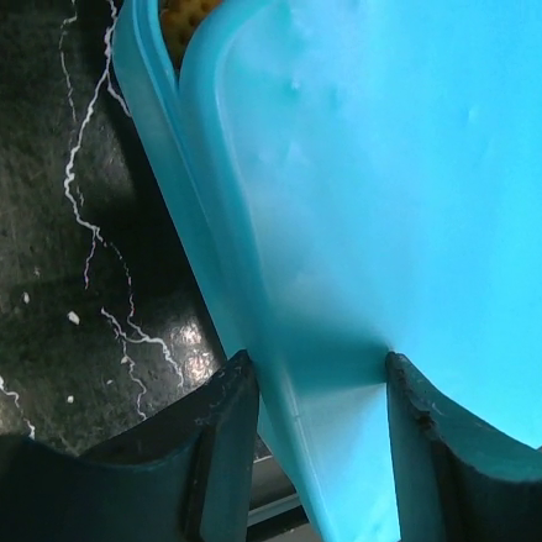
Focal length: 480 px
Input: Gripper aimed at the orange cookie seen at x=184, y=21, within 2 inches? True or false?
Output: false
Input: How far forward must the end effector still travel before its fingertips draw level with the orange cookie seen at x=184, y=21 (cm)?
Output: 6.6 centimetres
